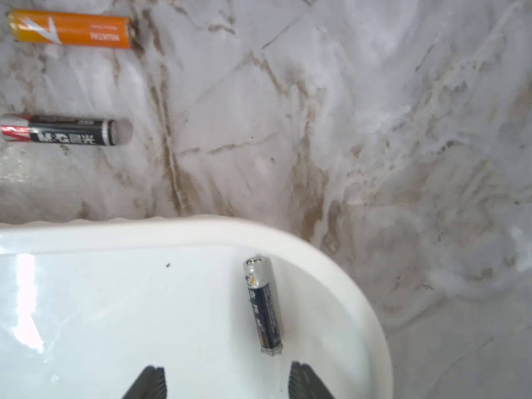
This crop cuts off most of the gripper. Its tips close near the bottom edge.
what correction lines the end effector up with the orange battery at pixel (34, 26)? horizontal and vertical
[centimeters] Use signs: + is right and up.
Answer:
-7.3, +9.8
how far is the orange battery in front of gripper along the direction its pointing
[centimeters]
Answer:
6.2
